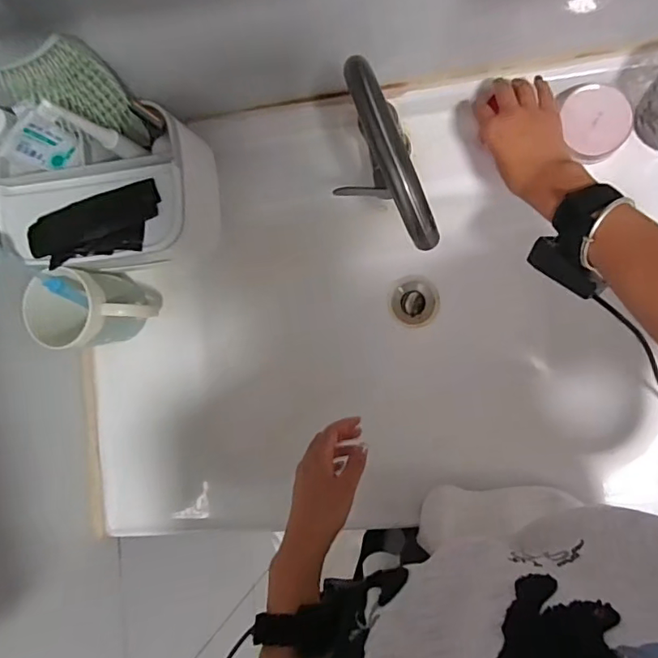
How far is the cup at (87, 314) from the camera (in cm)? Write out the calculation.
Edges: (21, 314), (162, 297)
Real size ≈ 15.9 cm
Size in the image = √((162 − 21)² + (314 − 297)²) = 142 px
Focal length ≈ 510 px
Distance = focal length × real size / size in the image = 510 × 15.9 / 142 = 57.1 cm
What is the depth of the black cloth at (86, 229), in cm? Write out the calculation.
Edges: (30, 251), (158, 209)
Real size ≈ 13.8 cm
Size in the image = √((158 − 30)² + (251 − 209)²) = 135 px
Distance = focal length × real size / size in the image = 510 × 13.8 / 135 = 52.1 cm
